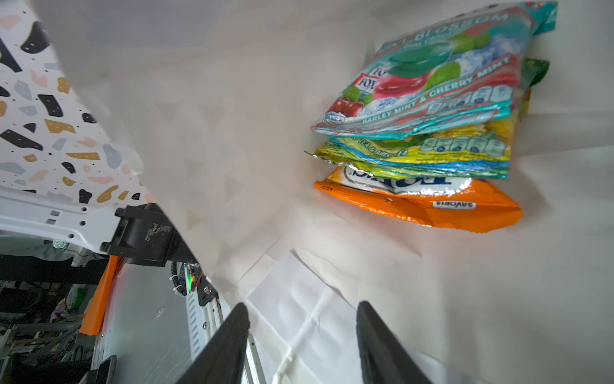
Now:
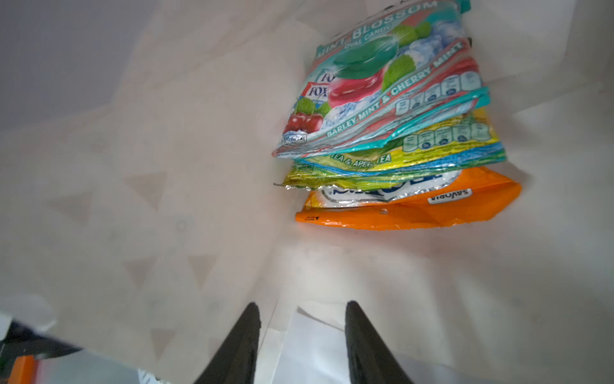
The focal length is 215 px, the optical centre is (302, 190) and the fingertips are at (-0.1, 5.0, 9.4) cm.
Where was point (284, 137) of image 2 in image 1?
[326, 115]
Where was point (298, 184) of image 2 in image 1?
[324, 157]
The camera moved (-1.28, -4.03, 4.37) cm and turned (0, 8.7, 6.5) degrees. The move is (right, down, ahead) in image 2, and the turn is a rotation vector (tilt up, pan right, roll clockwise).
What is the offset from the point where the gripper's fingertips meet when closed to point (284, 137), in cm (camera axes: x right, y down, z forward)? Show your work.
Same point in image 1: (326, 115)
Lens distortion: small, but non-square pixels can throw off triangulation
Depth ≈ 18.6 cm
Right of the camera ≈ -1.5 cm
Down from the camera ≈ -4.3 cm
Offset = (right, down, depth) - fingertips = (-1.5, -4.3, 18.6) - (-0.1, 5.0, 9.4) = (-1.4, -9.3, 9.2) cm
Would closing now pinch that exact spot? no
